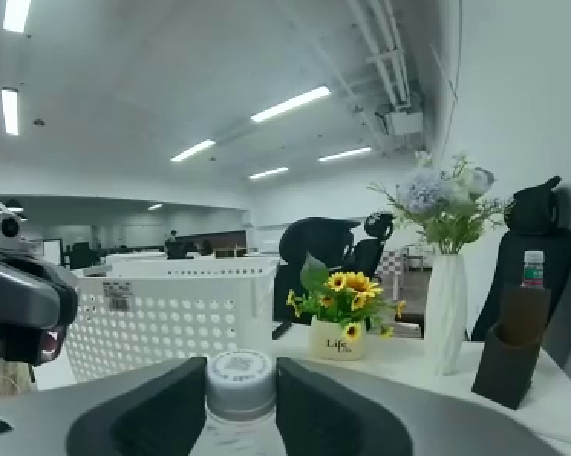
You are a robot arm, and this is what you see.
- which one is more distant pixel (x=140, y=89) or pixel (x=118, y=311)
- Pixel (x=140, y=89), by depth.
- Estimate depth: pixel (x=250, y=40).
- I'd say 2.707 metres.
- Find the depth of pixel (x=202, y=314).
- About 0.226 metres.
